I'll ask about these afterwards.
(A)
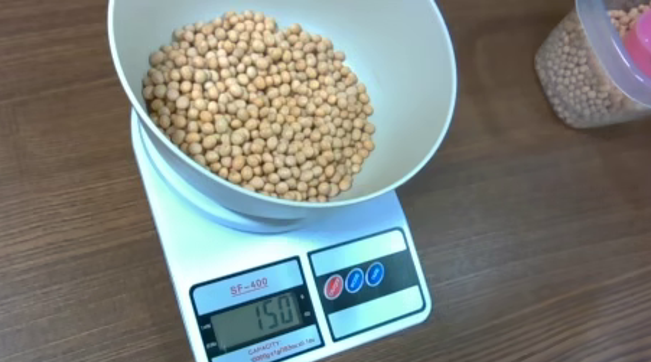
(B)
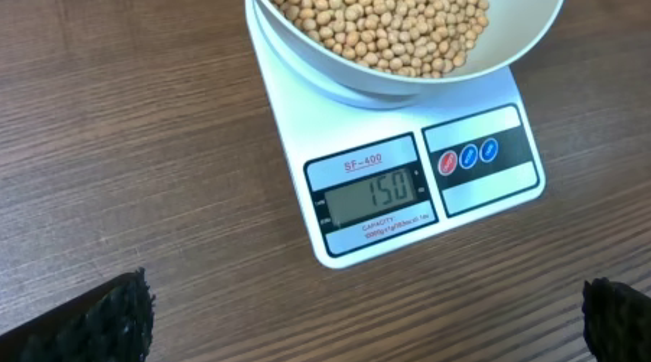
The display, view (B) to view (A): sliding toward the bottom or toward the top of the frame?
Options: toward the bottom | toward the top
toward the bottom
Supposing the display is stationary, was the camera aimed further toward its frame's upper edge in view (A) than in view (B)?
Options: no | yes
yes
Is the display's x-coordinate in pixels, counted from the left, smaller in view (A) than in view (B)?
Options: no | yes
yes
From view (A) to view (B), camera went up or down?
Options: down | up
down
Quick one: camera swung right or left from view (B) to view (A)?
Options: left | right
right
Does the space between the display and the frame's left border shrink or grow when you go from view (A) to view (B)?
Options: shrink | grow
grow
